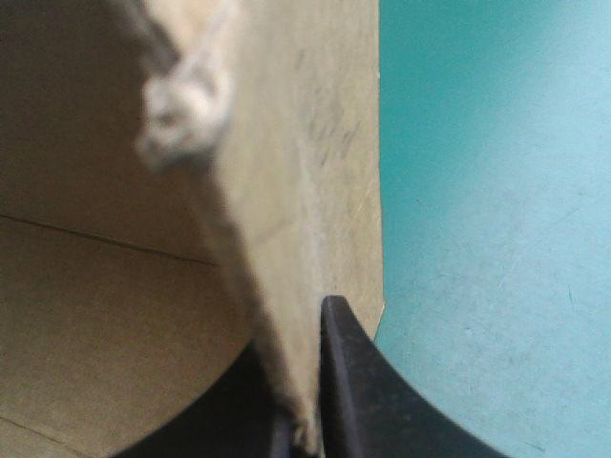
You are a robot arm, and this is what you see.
1. Which is the far one, point (521, 320) or point (419, 195)?
point (419, 195)
2. If you stretched a string from point (226, 410) straight to point (508, 338), how long would it be? Use centimetres. Round it. Number only.
16
3. Please determine how far apart point (286, 414) and point (521, 320) are. Use centimetres. Round it. Number only.
16
4. Does point (286, 414) lie farther from the camera than point (532, 339)? Return a boolean.
false
5. I'd like the distance from the camera to point (580, 350). Use centimetres. Round it. Number only.
19
6. Measure point (580, 350) to point (419, 195), straight line. Use centimetres. Round it. Number only.
10
7. how far away is point (508, 338) from the camera in this shot
Use centimetres. Round it. Number only.
20
